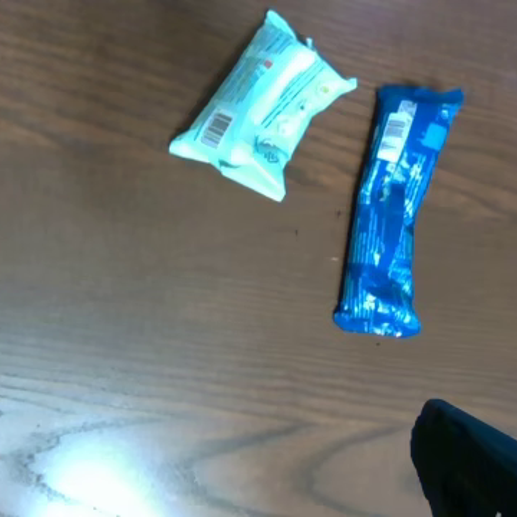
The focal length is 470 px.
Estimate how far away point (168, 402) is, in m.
0.333
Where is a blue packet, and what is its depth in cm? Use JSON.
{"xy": [417, 112], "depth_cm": 34.2}
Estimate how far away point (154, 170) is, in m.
0.332
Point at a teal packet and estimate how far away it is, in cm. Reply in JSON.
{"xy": [282, 85], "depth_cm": 31.6}
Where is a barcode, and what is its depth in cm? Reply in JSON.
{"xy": [216, 129], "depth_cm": 31.0}
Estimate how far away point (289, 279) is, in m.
0.353
